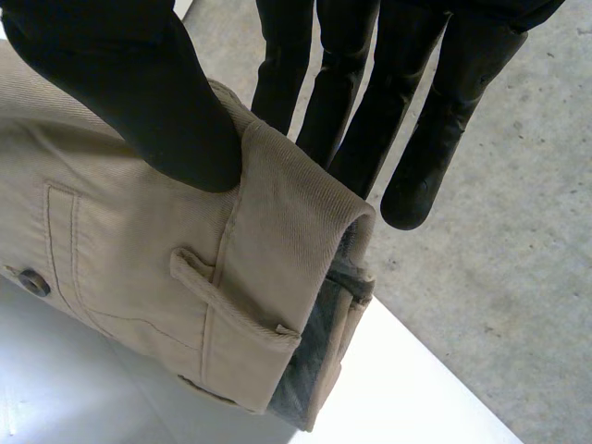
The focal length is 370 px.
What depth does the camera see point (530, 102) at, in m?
0.613 meters

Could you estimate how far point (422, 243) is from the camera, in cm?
69.7 centimeters

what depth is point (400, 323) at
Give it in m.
0.709 meters

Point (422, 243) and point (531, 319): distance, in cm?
21.9 centimeters

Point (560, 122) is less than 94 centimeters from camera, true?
Yes

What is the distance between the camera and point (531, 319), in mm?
622 millimeters

